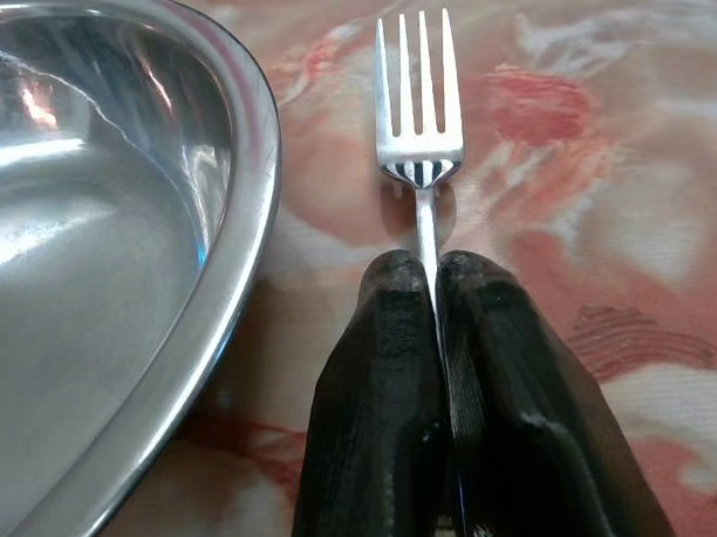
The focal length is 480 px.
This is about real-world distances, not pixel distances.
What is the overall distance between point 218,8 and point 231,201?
0.186 meters

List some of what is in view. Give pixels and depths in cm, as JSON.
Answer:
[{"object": "fork", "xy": [421, 131], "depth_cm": 13.5}]

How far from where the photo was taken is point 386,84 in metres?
0.144

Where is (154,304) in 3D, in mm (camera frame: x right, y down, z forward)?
(-50, 9, 114)

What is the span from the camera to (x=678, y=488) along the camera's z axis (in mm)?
86

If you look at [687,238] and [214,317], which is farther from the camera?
[687,238]

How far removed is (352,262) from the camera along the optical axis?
121 mm

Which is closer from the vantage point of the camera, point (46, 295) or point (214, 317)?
point (214, 317)

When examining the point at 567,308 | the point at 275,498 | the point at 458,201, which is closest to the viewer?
the point at 275,498

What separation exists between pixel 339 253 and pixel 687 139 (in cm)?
11.3

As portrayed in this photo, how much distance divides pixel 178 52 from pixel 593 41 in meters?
0.150

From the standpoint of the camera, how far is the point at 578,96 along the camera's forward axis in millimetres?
159

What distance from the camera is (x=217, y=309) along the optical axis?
2.59 inches

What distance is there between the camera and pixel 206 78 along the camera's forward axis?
0.330 ft

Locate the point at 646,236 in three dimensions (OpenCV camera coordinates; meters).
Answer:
(0.074, -0.008, 0.121)

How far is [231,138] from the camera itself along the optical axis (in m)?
0.088

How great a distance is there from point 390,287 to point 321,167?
2.91 inches

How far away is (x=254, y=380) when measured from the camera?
0.104 meters
